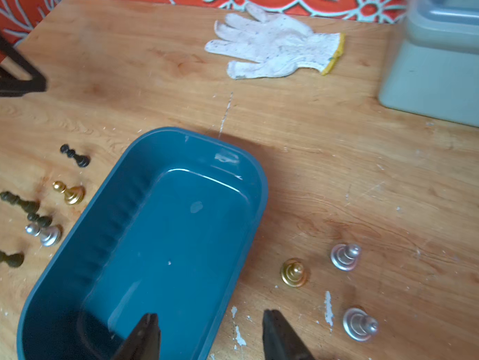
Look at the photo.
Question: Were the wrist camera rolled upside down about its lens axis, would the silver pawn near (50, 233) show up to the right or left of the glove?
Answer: right

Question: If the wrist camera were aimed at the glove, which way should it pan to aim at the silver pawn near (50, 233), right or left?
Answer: left

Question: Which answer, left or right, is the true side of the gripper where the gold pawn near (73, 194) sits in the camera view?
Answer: left

